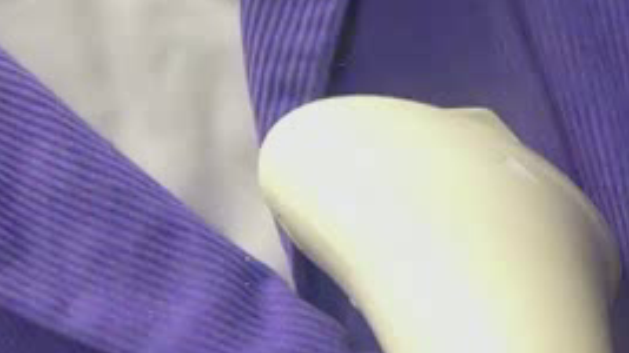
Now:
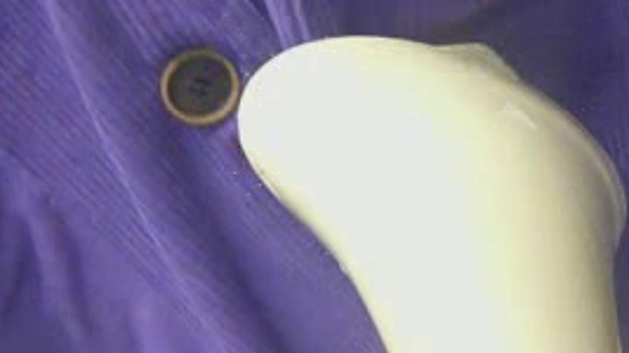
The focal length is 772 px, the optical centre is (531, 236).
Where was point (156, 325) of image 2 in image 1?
out of view
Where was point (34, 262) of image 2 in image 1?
out of view
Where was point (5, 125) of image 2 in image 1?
out of view
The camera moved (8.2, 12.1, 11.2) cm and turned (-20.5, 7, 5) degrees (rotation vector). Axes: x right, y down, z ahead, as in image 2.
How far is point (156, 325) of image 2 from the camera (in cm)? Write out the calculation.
Match in image 1: out of view, so can't triangulate
Depth ≈ 20.8 cm
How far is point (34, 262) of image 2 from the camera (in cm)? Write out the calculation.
Match in image 1: out of view, so can't triangulate
Depth ≈ 19.1 cm
